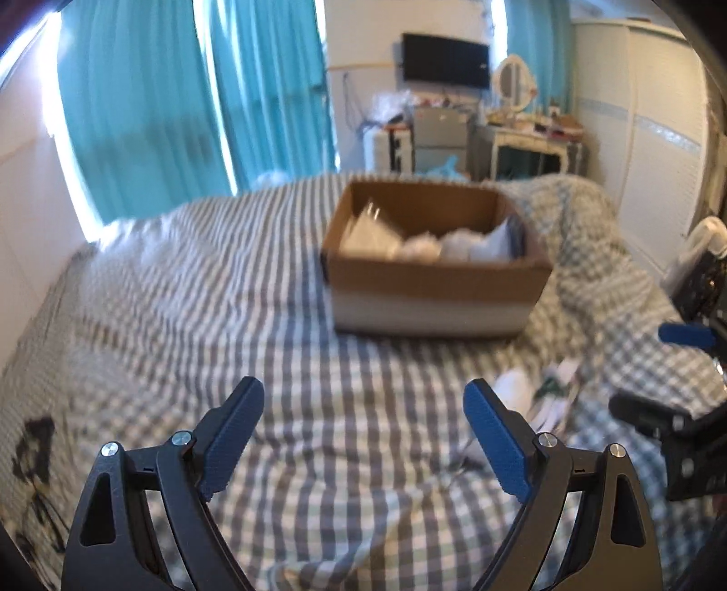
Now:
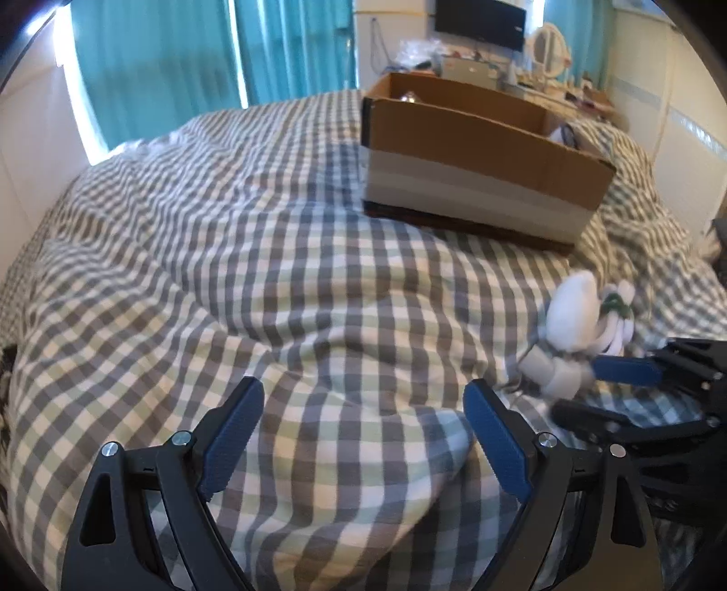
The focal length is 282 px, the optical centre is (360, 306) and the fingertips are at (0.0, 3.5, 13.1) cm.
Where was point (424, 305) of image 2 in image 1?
[380, 415]
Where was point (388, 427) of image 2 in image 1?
[351, 507]
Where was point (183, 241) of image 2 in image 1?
[191, 358]
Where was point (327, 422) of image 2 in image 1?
[313, 504]
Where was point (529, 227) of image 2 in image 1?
[473, 329]
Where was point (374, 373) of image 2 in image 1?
[344, 469]
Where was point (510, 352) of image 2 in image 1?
[452, 440]
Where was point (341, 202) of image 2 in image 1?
[316, 318]
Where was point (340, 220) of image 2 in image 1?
[315, 346]
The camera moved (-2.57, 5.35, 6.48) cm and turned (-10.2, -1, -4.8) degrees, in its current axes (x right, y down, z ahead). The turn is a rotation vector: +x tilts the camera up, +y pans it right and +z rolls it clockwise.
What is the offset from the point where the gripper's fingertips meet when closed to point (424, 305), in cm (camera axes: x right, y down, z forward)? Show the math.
Same point in image 1: (380, 415)
Lens distortion: too large to triangulate
Estimated depth ≈ 17.6 cm
Right of the camera = (x - centre x) × depth / focal length = (424 - 360) × 17.6 / 282 = 4.0 cm
Down from the camera = (y - centre y) × depth / focal length = (305 - 306) × 17.6 / 282 = -0.1 cm
Offset = (right, down, depth) - fingertips = (4.0, -0.1, 17.6) - (0.0, 3.5, 13.1) = (4.0, -3.6, 4.5) cm
Would the fingertips close on that exact spot? no
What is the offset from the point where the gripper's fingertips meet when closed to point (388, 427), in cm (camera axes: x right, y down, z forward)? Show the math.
Same point in image 1: (351, 507)
Lens distortion: too large to triangulate
Estimated depth ≈ 11.5 cm
Right of the camera ≈ 1.2 cm
Down from the camera ≈ 5.3 cm
Offset = (right, down, depth) - fingertips = (1.2, 5.3, 11.5) - (0.0, 3.5, 13.1) = (1.2, 1.8, -1.6) cm
Would the fingertips close on that exact spot? maybe
